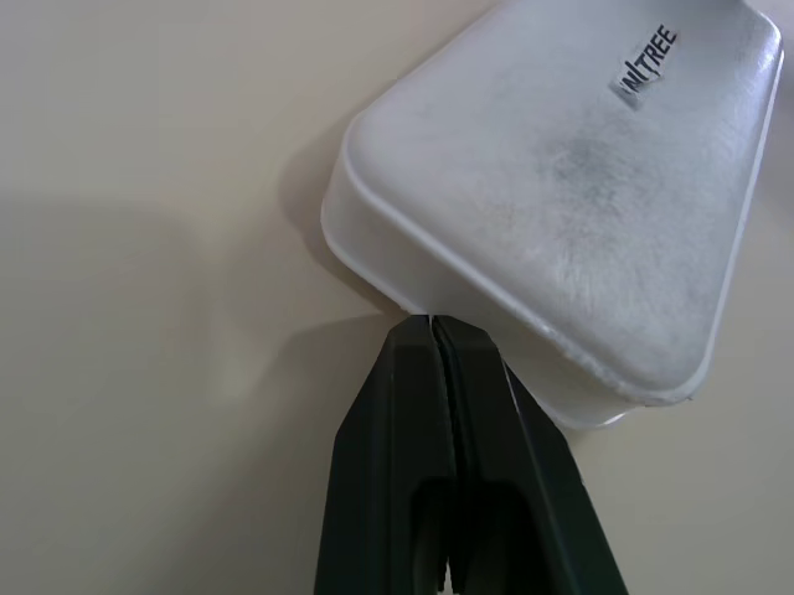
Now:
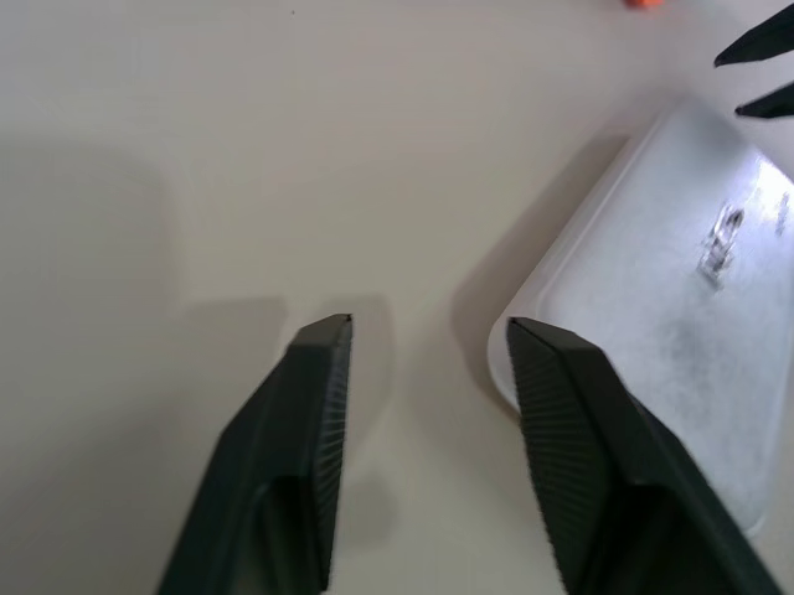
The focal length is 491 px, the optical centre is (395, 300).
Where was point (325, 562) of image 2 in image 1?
on the gripper
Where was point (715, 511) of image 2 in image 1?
on the gripper
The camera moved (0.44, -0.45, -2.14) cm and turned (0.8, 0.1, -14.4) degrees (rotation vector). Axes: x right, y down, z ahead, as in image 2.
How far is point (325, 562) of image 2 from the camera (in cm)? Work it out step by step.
Match in image 1: it moves with the camera, so can't triangulate
Estimated depth ≈ 6.9 cm
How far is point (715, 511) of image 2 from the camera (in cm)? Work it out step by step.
Match in image 1: it moves with the camera, so can't triangulate
Estimated depth ≈ 6.2 cm
